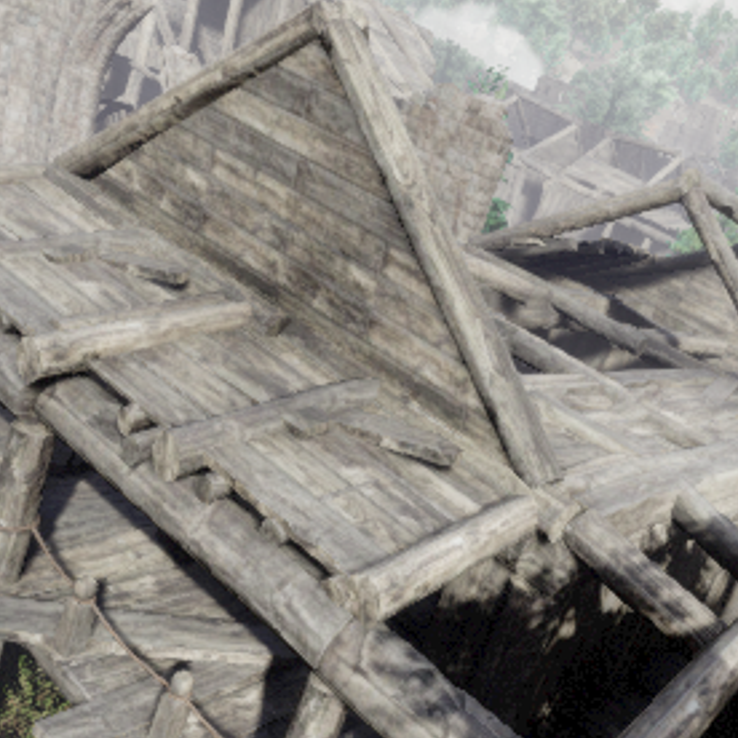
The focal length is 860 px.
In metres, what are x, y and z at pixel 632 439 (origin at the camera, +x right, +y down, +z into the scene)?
(3.37, 0.90, 10.58)

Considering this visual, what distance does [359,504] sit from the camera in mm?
7445

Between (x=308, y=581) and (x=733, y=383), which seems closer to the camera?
(x=308, y=581)

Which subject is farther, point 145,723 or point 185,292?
point 185,292

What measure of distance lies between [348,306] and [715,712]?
563cm

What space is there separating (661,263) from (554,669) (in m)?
15.0

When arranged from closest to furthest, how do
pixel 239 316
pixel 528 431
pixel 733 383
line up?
pixel 528 431, pixel 239 316, pixel 733 383

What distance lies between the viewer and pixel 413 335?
887 centimetres

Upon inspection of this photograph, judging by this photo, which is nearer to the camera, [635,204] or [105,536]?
[105,536]

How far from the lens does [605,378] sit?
12382 mm

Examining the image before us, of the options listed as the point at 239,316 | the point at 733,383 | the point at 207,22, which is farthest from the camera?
the point at 207,22

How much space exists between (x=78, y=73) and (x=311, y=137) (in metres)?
19.6

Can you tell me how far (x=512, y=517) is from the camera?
24.4 ft

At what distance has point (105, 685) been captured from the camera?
27.6 ft

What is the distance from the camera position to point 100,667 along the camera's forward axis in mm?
8636

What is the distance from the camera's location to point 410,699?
5.94 metres

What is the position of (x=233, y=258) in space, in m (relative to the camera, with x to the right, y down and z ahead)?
(-1.49, -1.22, 10.84)

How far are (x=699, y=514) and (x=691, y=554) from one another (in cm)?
160

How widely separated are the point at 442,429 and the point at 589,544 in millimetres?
1918

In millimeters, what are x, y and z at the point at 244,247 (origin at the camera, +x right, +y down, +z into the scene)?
(-1346, -1325, 10694)

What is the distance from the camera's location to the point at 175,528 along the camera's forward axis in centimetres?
756

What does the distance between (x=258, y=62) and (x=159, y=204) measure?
2.47 m

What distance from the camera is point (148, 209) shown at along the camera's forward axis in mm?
12009
